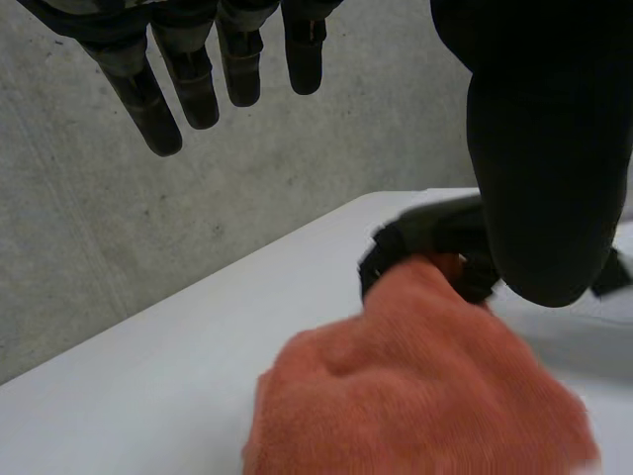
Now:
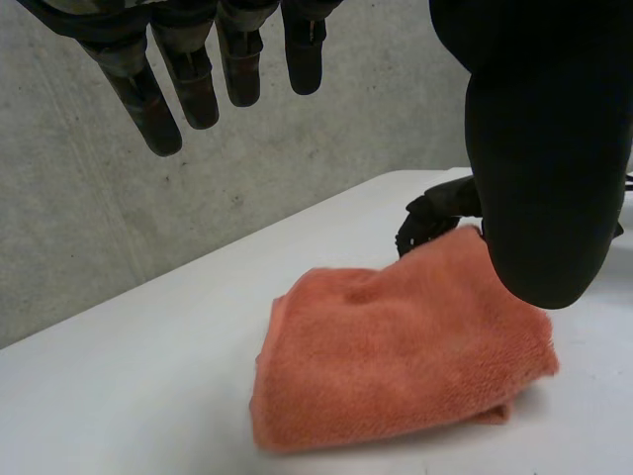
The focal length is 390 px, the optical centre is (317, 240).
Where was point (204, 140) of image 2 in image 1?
[182, 172]
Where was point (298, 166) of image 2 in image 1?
[277, 193]
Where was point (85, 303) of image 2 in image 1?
[65, 343]
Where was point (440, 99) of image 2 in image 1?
[413, 121]
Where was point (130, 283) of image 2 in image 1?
[111, 320]
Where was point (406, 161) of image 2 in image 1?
[382, 182]
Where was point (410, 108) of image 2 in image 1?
[385, 131]
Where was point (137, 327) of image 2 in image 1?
[121, 368]
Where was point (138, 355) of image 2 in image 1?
[123, 400]
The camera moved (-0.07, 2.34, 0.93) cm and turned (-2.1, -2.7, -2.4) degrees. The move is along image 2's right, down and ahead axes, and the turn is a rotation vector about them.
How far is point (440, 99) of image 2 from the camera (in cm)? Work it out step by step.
In image 1: (413, 121)
Lens distortion: small
With the camera's turn undone = (413, 121) rotated by (2.1, 2.7, 2.4) degrees = (439, 108)
Parallax in y = 108 - 99 = 9 px, too small to triangulate
Depth by eye ~ 110.3 cm
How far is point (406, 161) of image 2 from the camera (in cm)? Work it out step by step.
In image 1: (382, 182)
Lens distortion: small
With the camera's turn undone = (382, 182) rotated by (2.1, 2.7, 2.4) degrees = (404, 170)
Parallax in y = 170 - 161 = 9 px, too small to triangulate
Depth by eye ~ 104.8 cm
